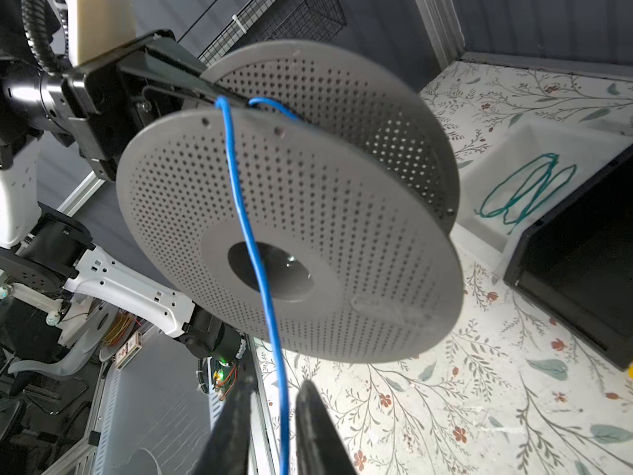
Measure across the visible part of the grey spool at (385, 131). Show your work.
Real size ≈ 12.8 cm
Opposite edges: (250, 46), (458, 178)
Size in the image = √((458 − 250)² + (178 − 46)²) = 246 px
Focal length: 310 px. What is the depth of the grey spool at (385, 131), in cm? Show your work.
Distance from the camera = focal length × real size / size in the image = 310 × 12.8 / 246 = 16.1 cm
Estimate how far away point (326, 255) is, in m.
0.15
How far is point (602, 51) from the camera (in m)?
0.49
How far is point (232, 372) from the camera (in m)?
0.59
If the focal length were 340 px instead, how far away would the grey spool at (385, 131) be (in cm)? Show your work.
Distance from the camera = focal length × real size / size in the image = 340 × 12.8 / 246 = 17.7 cm
